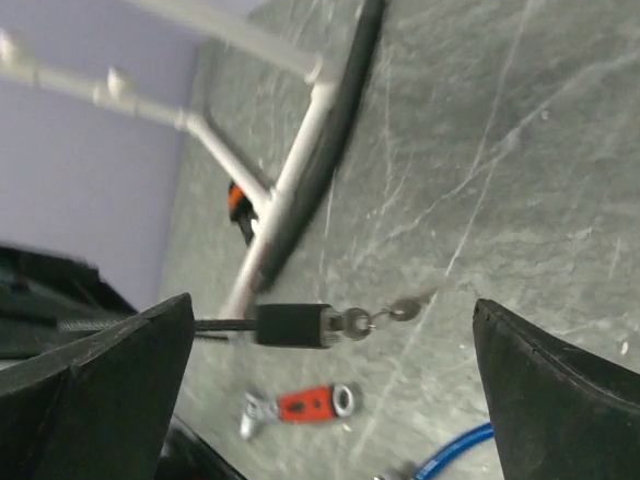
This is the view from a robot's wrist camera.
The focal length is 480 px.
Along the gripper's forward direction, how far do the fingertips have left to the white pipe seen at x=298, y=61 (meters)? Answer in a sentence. To be level with the white pipe seen at x=298, y=61, the gripper must still advance 0.421 m.
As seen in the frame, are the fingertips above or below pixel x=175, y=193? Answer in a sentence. The fingertips appear below pixel x=175, y=193 in the frame.
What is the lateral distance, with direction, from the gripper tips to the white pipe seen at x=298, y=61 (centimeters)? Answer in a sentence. Compared with the fingertips, the white pipe seen at x=298, y=61 sits off to the side by 5.4 cm left.
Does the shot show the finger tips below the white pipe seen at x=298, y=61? Yes.
